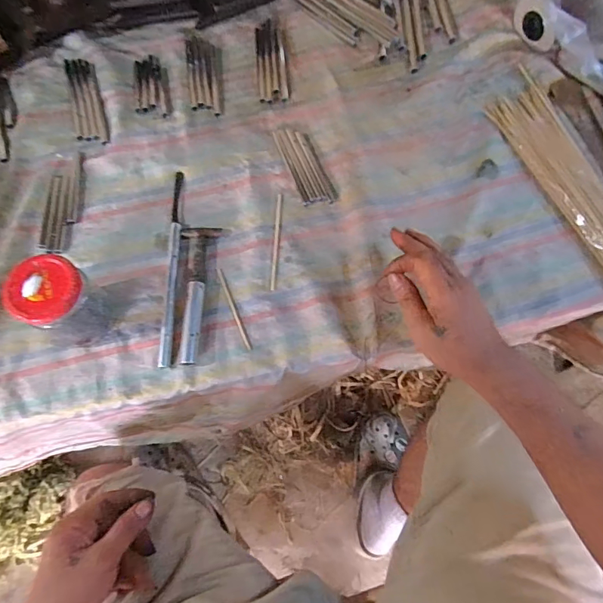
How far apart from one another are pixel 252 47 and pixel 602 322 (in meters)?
0.560

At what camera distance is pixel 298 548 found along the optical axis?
0.885m

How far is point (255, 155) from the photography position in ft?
1.768

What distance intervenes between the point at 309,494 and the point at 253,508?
0.118 metres

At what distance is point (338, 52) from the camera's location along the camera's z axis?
1.956 ft

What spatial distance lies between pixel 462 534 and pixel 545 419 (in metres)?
0.185

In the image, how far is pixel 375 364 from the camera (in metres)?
0.465

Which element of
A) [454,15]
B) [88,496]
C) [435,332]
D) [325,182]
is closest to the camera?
[435,332]

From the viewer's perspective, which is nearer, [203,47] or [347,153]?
[347,153]

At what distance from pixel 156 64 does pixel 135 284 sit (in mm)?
317

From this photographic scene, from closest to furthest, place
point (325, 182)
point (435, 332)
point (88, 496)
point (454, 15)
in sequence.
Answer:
point (435, 332) → point (88, 496) → point (325, 182) → point (454, 15)

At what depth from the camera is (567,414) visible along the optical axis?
1.180 feet

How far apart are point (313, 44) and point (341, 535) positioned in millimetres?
880

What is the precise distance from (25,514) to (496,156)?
102.2cm

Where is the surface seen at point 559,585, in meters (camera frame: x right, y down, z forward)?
(0.244, 0.270, 0.418)

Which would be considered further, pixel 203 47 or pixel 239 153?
pixel 203 47

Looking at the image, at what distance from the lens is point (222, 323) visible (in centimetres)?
47.9

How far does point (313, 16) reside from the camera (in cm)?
61.8

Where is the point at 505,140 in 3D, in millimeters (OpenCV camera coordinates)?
(253, -199, 545)

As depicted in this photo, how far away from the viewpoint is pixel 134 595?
0.408 m

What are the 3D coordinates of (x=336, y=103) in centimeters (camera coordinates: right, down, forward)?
(4.5, -25.3, 56.3)

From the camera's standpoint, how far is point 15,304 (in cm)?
38.8

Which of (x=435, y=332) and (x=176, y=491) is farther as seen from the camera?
(x=176, y=491)
